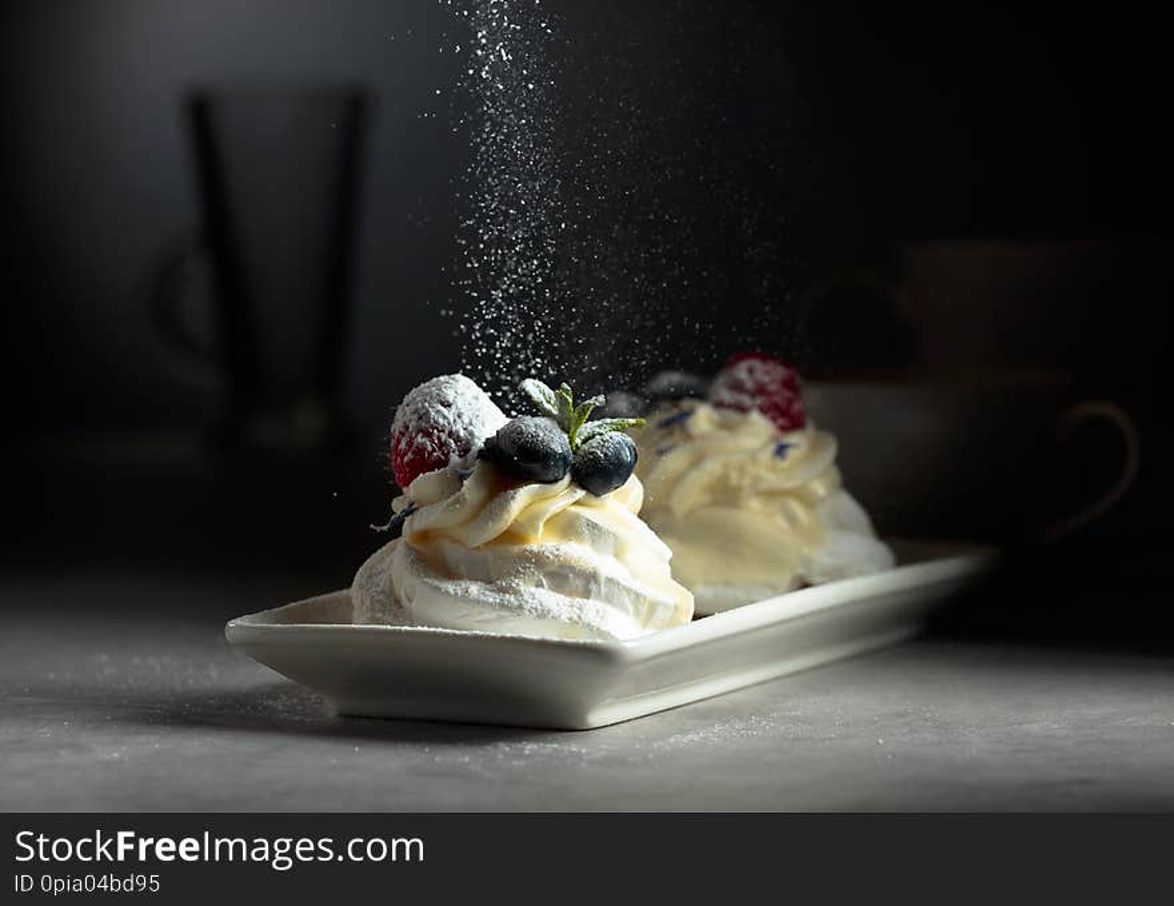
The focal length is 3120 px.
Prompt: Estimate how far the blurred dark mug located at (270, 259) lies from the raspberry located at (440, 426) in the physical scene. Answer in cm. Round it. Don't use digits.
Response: forty-seven centimetres

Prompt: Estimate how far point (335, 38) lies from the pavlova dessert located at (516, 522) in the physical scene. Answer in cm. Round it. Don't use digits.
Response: sixty-seven centimetres

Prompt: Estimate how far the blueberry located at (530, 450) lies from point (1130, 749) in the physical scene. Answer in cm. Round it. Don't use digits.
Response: fourteen centimetres

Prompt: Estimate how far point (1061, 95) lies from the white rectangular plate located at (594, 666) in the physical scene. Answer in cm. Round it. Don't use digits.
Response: fifty-five centimetres

